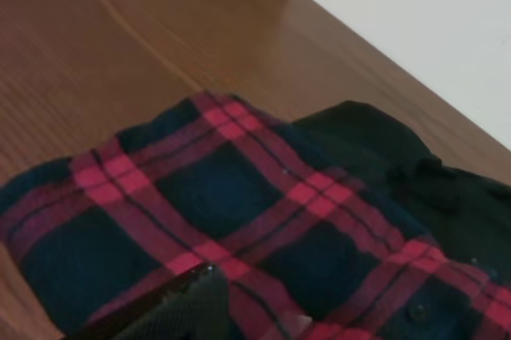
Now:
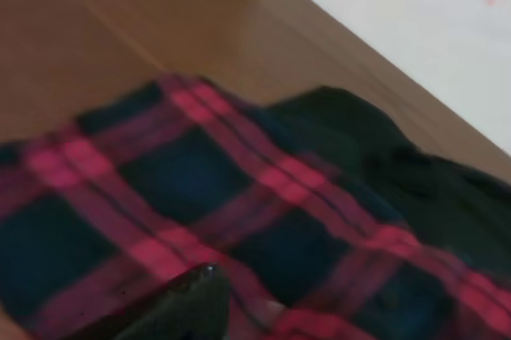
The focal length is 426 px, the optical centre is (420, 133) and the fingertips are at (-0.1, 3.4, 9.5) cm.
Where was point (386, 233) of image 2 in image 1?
[412, 247]
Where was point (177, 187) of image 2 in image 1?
[210, 202]
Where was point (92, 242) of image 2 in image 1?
[133, 255]
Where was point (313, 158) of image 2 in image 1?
[339, 173]
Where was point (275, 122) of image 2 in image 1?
[301, 137]
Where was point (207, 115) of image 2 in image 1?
[237, 132]
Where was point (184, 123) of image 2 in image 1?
[217, 139]
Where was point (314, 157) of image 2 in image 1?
[340, 172]
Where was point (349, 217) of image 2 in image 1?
[376, 232]
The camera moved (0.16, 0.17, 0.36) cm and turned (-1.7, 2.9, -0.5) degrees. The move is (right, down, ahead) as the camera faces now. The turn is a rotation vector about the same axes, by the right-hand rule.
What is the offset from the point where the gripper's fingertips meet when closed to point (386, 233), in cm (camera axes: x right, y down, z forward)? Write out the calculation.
In image 1: (412, 247)
Lens distortion: small
With the camera's turn undone = (412, 247) rotated by (1.7, -2.9, 0.5) degrees = (390, 234)
Disparity in x = 390 - 386 = 4 px, too small to triangulate
Estimated depth: about 25.7 cm
Right of the camera = (x - centre x) * depth / focal length = (386 - 420) * 25.7 / 426 = -2.1 cm
Down from the camera = (y - centre y) * depth / focal length = (233 - 133) * 25.7 / 426 = 6.0 cm
Offset = (right, down, depth) - fingertips = (-2.1, 6.0, 25.7) - (-0.1, 3.4, 9.5) = (-2.0, 2.6, 16.2) cm
Between the fingers? no
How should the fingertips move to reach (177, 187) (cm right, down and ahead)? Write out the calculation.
In image 1: (210, 202)
Lens distortion: small
With the camera's turn undone = (210, 202) rotated by (1.7, -2.9, 0.5) degrees = (183, 189)
Disparity in x = 183 - 177 = 6 px, too small to triangulate
Estimated depth: about 23.6 cm
Right of the camera = (x - centre x) * depth / focal length = (177 - 420) * 23.6 / 426 = -13.5 cm
Down from the camera = (y - centre y) * depth / focal length = (187 - 133) * 23.6 / 426 = 3.0 cm
Offset = (right, down, depth) - fingertips = (-13.5, 3.0, 23.6) - (-0.1, 3.4, 9.5) = (-13.4, -0.4, 14.1) cm
Between the fingers? no
